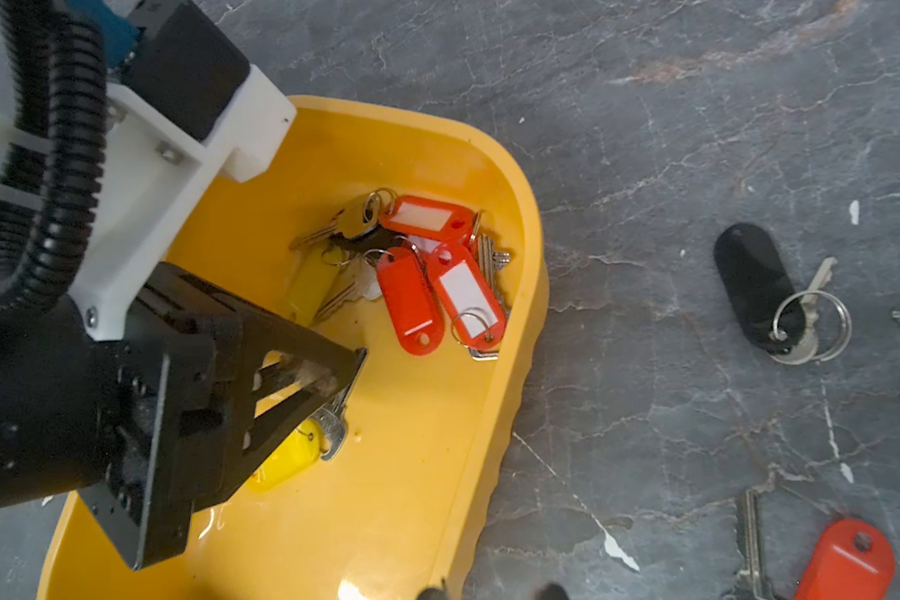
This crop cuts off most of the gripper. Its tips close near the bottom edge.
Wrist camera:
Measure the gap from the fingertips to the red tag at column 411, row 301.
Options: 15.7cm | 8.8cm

15.7cm

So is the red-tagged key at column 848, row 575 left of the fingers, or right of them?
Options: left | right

right

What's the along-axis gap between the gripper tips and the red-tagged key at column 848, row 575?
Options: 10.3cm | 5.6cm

5.6cm

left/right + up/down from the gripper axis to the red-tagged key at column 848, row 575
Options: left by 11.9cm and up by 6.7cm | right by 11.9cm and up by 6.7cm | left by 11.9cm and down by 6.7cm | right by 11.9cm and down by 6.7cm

right by 11.9cm and down by 6.7cm

